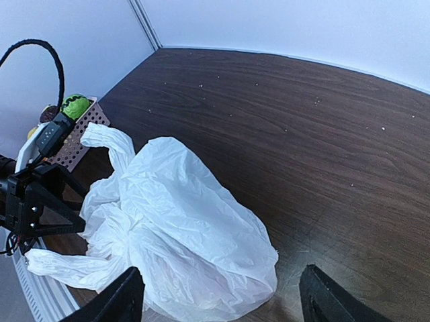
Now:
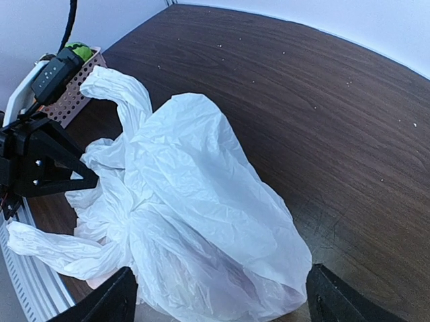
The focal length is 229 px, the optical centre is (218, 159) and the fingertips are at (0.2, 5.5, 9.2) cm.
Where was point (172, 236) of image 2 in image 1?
[159, 244]
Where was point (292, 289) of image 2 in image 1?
[256, 280]
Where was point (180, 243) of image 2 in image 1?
[166, 249]
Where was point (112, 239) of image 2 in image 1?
[116, 254]
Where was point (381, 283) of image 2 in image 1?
[361, 278]
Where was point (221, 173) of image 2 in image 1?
[191, 195]
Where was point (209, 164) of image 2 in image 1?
[181, 189]
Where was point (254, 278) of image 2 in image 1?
[224, 272]
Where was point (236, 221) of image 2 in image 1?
[202, 229]
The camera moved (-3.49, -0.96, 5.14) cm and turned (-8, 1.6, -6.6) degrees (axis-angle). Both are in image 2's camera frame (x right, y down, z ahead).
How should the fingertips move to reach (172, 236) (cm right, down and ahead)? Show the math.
Same point in image 1: (159, 244)
Lens distortion: too large to triangulate
Estimated depth ≈ 15.0 cm
Right of the camera ≈ -3.2 cm
Down from the camera ≈ 5.3 cm
Offset = (right, down, depth) − fingertips = (-3.2, 5.3, 15.0) − (0.2, 5.5, 9.2) = (-3.4, -0.2, 5.8) cm
Is that point where the fingertips would close? no
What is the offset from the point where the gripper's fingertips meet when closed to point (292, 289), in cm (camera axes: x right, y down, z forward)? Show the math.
Same point in image 1: (256, 280)
Lens distortion: too large to triangulate
Estimated depth ≈ 13.9 cm
Right of the camera ≈ 5.3 cm
Down from the camera ≈ 9.3 cm
Offset = (right, down, depth) − fingertips = (5.3, 9.3, 13.9) − (0.2, 5.5, 9.2) = (5.1, 3.8, 4.7) cm
Is that point where the fingertips would close? no
